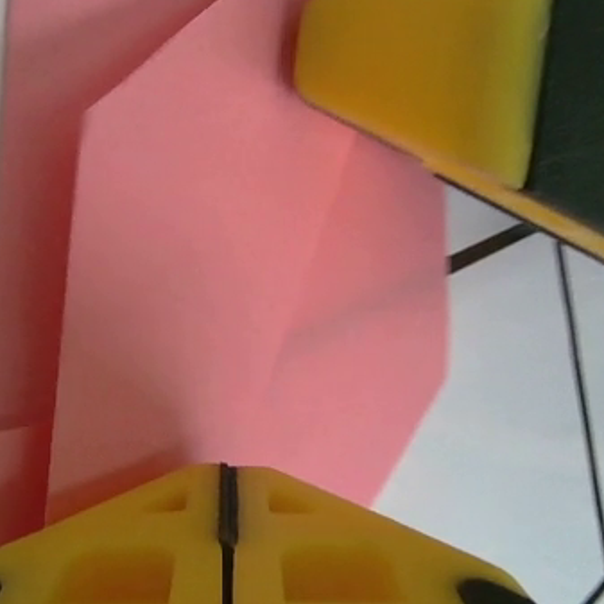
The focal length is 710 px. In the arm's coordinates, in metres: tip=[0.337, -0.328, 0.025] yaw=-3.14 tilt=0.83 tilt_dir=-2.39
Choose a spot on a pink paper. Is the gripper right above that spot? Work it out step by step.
Pink paper: at (255, 314)
Going straight down, the gripper lands at: (168, 477)
Error right in the picture ≈ 0.016 m
Error up in the picture ≈ 0.024 m
Picture right, in the arm's axes = (cos(yaw), sin(yaw)) = (cos(-3.14), sin(-3.14)) = (-1.000, -0.002)
Picture up, in the arm's axes = (-sin(yaw), cos(yaw)) = (0.002, -1.000)
Move = error right × picture right + error up × picture up = 0.016 × (-1.000, -0.002) + 0.024 × (0.002, -1.000) = (-0.016, -0.024) m
New position = tip + move = (0.337, -0.328) + (-0.016, -0.024) = (0.321, -0.352) m
Distance to move = √((-0.016)² + (-0.024)²) = 0.029 m
Lined up (within 0.02 m)? 0.029 ≥ 0.02, so no
